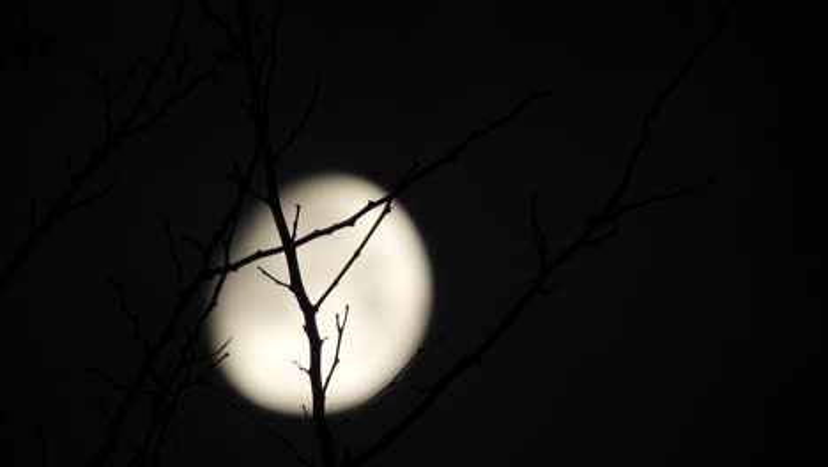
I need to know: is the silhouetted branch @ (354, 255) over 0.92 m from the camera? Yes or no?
yes
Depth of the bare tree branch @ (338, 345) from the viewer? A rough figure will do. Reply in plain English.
Somewhere near 1.2 m.
